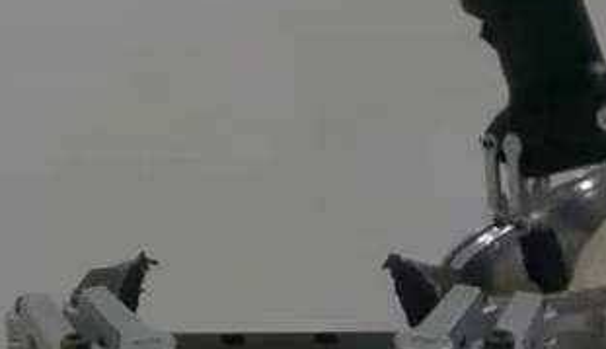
the spot at [419, 188] observed depth (centimetres)	68.9
the spot at [429, 92] → the spot at [279, 125] length (centimetres)	16.5
depth reading for the spot at [279, 125] (centimetres)	66.9
range to the spot at [10, 256] (centimetres)	62.6
estimated 3D distance, the spot at [10, 225] to the spot at [117, 43] (centimetres)	21.4
